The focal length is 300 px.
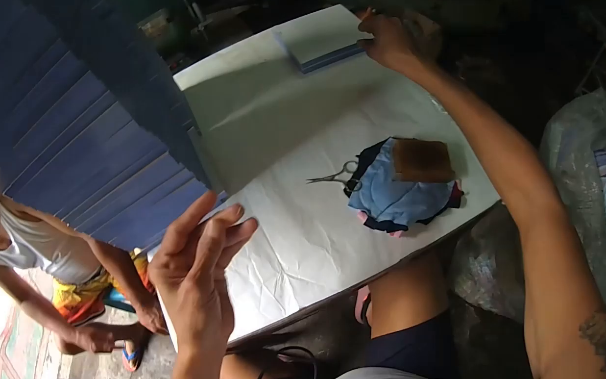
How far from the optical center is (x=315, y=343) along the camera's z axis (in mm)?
1030

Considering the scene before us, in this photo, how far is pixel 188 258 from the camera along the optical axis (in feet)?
0.813

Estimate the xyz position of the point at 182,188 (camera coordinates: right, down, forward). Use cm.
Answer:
(-16.0, -0.4, 37.9)

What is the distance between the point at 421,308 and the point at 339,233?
203 millimetres

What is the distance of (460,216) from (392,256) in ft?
0.414

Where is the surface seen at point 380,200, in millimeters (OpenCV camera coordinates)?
(114, 15, 432)

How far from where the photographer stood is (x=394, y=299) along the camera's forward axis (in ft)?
1.542

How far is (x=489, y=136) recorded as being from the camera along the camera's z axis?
0.311 m

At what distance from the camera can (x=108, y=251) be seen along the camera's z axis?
607 millimetres

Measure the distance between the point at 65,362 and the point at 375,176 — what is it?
8.493 ft

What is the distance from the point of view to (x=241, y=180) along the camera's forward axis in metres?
0.481

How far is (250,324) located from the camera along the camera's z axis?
1.279 feet

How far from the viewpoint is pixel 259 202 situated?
1.518 feet

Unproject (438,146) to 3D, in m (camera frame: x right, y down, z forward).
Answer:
(0.212, -0.071, 0.431)

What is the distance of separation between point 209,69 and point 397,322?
2.086 ft

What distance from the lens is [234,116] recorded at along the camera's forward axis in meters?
0.549

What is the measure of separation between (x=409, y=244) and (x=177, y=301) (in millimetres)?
318

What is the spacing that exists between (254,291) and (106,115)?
1.001 ft
